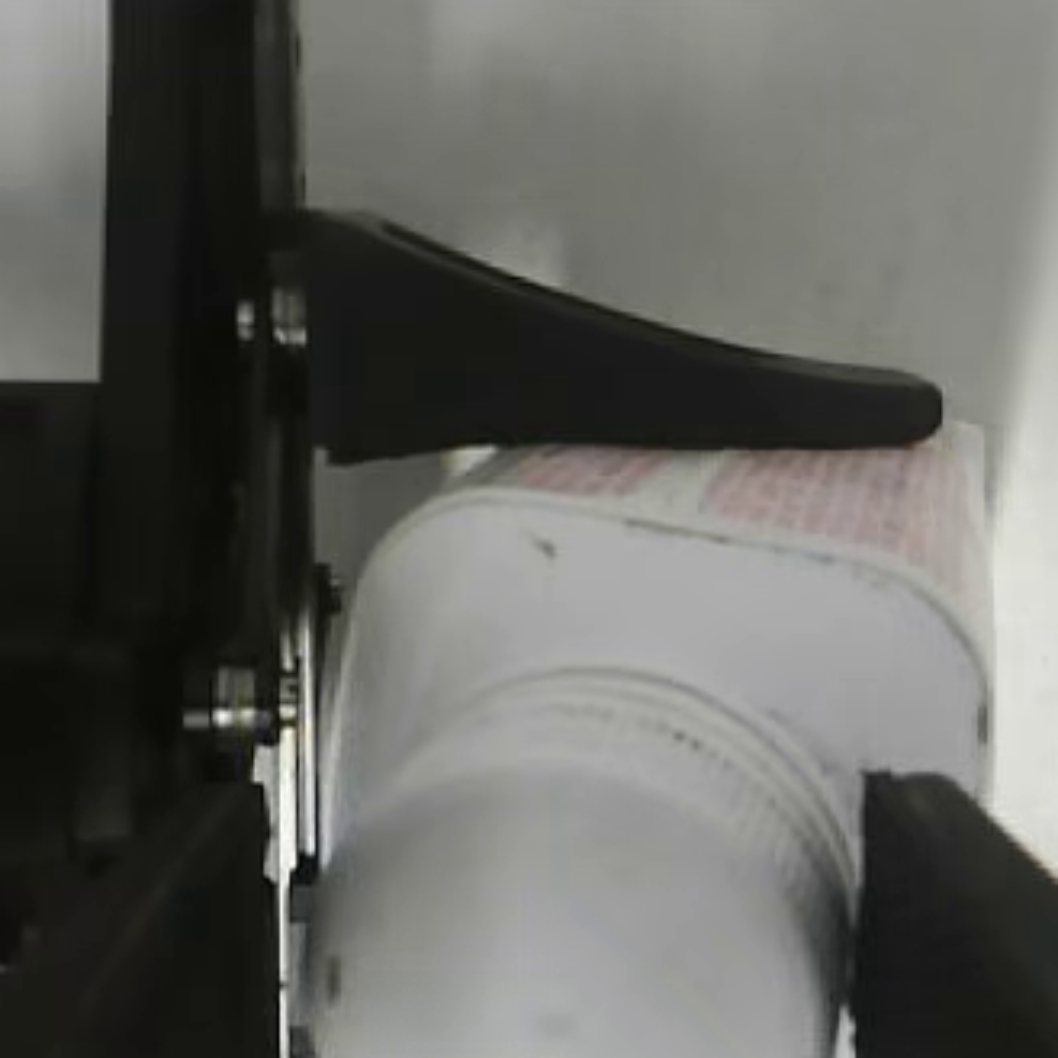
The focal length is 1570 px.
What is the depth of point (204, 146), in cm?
15.4
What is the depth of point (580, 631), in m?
0.13
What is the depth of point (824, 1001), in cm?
11.1
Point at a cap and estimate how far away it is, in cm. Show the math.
Position in the image: (577, 992)
Edge pixels: (315, 916), (838, 985)
Apparent size = √((838 - 315)² + (985 - 916)²) = 528 px
Real size ≈ 3.8 cm
Depth = focal length · real size / apparent size = 1570 · 3.8 / 528 = 11.3 cm
